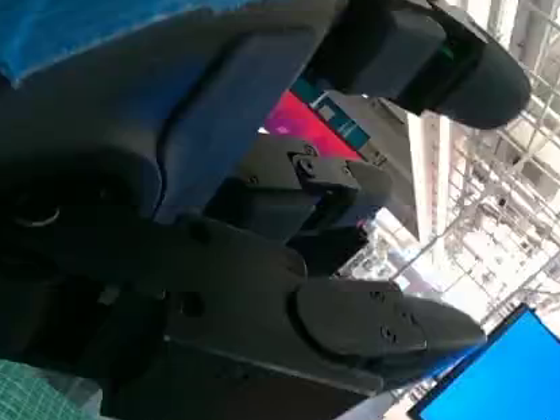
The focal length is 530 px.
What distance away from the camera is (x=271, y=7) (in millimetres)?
65

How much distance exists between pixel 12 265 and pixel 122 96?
0.02 m

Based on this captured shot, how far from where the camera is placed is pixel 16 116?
55mm

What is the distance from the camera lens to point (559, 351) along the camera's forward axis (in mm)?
1050

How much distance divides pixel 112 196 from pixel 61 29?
0.074ft

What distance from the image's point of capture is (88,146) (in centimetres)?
6.2

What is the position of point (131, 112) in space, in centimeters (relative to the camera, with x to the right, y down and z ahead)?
(-1.7, -1.1, 6.3)

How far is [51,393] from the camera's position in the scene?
0.43m

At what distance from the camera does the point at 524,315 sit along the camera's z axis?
1.05m

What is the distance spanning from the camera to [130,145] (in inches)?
2.58

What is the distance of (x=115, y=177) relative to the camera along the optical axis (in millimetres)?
68

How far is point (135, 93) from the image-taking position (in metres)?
0.06

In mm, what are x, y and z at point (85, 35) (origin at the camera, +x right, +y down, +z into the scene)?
(-19, -17, 54)

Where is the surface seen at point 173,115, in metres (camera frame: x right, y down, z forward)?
(-0.013, -0.012, 0.067)
